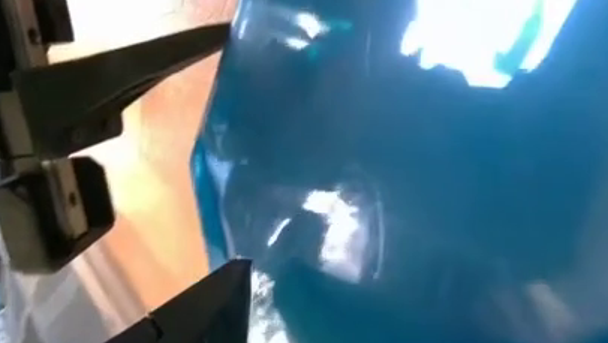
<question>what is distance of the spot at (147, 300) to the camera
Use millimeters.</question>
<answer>272 millimeters</answer>
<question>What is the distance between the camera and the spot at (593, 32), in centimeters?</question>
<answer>9.2 centimeters</answer>
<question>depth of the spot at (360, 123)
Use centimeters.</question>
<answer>13.4 centimeters</answer>
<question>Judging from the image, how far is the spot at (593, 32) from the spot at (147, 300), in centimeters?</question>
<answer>25.1 centimeters</answer>
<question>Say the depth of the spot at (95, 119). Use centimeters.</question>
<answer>17.0 centimeters</answer>
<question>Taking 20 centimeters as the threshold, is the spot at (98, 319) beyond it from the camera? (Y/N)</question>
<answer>Y</answer>
